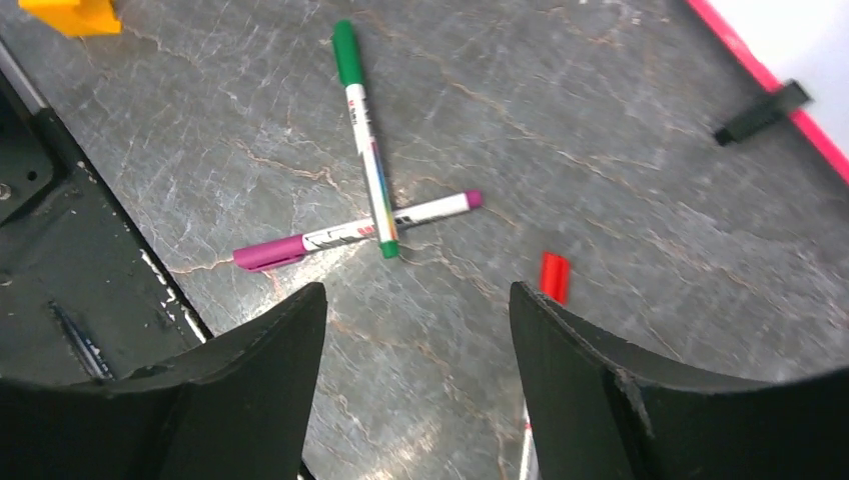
<question>If someone wants the gripper to back off from the green marker located at column 345, row 50, which way, right or left, should they move it in the camera's view?</question>
<answer>Right</answer>
<question>The whiteboard located at column 785, row 37 should sit in the middle of the final image. Trimming is not allowed, only adding canvas: which side, left or right?</question>
<answer>Right</answer>
